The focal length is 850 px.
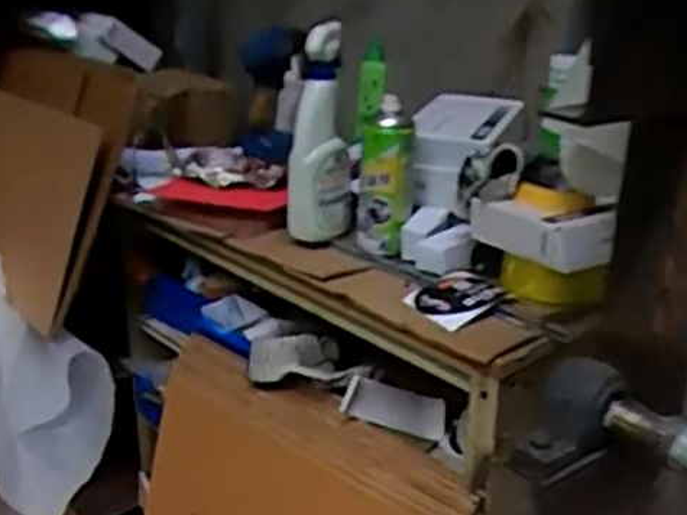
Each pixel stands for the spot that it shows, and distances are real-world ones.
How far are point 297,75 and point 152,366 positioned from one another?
0.552 m

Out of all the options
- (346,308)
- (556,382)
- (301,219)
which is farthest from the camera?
(301,219)

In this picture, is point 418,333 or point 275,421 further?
point 275,421

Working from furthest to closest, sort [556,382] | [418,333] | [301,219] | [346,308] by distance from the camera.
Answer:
[301,219] → [346,308] → [418,333] → [556,382]

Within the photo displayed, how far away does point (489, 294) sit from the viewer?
3.044ft

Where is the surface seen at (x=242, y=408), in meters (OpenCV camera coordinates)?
(-0.125, 0.186, 1.047)

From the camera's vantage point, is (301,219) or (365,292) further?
(301,219)

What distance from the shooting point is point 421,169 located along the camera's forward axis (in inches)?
41.45

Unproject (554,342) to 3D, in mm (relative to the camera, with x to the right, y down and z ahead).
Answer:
(213, 85, 856)

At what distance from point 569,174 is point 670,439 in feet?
1.094

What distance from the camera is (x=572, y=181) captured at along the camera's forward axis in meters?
0.907

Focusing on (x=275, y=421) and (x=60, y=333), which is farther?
(x=60, y=333)

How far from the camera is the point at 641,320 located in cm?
77.0

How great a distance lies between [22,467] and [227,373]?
0.421 meters

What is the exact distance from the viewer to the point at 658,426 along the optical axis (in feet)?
2.202

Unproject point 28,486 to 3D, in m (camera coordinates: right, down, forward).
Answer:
(-0.472, 0.343, 1.273)

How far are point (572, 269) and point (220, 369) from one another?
0.498m

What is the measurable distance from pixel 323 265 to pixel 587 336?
0.362m

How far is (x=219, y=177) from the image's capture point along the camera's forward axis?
1.354m

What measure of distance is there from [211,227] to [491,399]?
0.466 metres

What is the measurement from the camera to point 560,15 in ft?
3.593

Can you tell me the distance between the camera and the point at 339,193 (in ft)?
3.589

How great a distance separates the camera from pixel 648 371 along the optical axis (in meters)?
0.787
